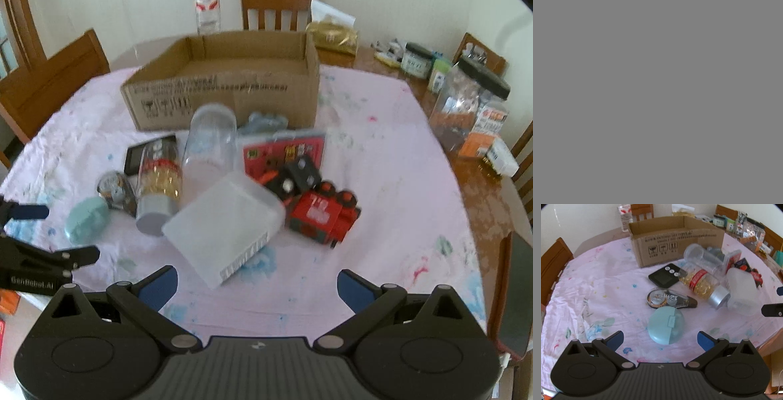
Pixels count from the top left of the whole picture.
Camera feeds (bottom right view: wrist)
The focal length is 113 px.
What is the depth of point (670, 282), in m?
0.212
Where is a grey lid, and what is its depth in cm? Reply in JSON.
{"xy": [719, 297], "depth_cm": 15.1}
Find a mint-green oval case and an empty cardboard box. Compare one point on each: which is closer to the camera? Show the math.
Mint-green oval case: at (665, 325), depth ≈ 14.6 cm
Empty cardboard box: at (674, 238), depth ≈ 21.4 cm
Compare the depths: 14.6 < 21.4
Closer: mint-green oval case
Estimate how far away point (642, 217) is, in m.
0.967
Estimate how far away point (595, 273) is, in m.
0.259
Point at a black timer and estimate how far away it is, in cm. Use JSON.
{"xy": [664, 277], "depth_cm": 22.1}
